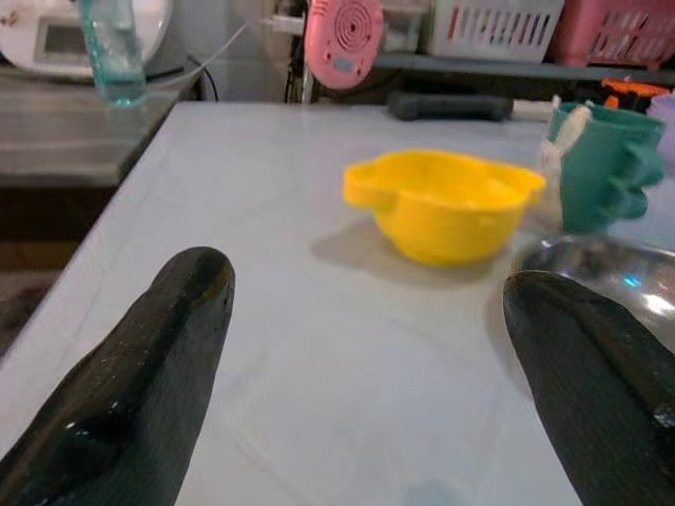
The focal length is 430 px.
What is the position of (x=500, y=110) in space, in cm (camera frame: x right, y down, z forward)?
(25.8, -22.6, 69.1)

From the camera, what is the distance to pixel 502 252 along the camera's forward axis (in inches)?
12.52

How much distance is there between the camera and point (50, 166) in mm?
416

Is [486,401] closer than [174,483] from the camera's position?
No

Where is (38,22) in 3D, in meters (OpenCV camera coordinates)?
(-0.500, -0.377, 0.712)

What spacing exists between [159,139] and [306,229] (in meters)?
0.284

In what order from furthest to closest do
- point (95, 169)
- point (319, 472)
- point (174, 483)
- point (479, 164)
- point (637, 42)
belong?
point (637, 42)
point (95, 169)
point (479, 164)
point (319, 472)
point (174, 483)

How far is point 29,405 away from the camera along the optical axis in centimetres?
18.1

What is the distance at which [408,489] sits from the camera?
16.3 cm

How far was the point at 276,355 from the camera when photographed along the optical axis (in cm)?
21.6

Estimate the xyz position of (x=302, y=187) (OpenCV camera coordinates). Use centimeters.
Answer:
(-3.7, -6.0, 41.0)

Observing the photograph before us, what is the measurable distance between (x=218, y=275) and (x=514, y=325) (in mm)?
66

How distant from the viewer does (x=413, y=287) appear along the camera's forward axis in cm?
27.6

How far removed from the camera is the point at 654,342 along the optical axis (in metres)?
0.069

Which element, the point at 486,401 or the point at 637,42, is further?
the point at 637,42

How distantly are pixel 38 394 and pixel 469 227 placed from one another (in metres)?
0.234

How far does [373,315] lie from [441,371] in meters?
0.052

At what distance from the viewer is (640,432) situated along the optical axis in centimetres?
6.0

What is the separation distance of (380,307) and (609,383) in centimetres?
19.2

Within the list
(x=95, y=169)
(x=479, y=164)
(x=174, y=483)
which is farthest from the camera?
(x=95, y=169)

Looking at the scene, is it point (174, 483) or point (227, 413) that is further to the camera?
point (227, 413)

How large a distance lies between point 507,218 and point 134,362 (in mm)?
242

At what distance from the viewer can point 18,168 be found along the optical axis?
0.407m
